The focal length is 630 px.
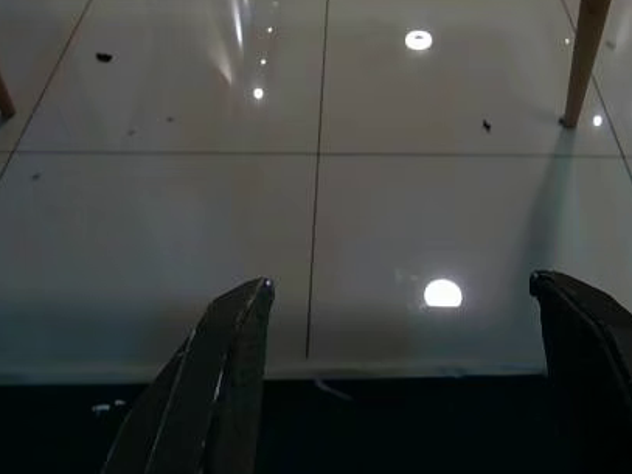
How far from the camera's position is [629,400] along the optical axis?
0.241 ft

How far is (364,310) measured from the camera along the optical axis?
0.97m

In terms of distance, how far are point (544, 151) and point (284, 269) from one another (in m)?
0.54

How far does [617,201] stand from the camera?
1.08 metres

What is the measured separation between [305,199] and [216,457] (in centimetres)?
104.4

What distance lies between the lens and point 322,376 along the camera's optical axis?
35.83 inches

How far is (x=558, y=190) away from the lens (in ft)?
3.60

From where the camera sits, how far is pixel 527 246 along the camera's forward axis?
3.370 feet

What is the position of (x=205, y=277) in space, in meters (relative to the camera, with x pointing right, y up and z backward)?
(-0.173, -0.063, -1.019)

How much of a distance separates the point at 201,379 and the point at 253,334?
0.62 inches

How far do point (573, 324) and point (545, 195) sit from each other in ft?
3.51

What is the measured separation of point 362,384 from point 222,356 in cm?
84.0

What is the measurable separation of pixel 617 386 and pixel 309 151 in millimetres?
1123

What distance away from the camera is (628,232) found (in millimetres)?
1031

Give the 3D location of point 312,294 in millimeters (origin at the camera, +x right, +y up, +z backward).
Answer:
(-4, -88, -993)

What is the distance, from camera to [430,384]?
896 mm

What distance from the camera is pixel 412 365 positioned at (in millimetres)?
911

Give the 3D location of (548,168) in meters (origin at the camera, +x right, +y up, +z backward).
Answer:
(0.425, 0.125, -1.131)
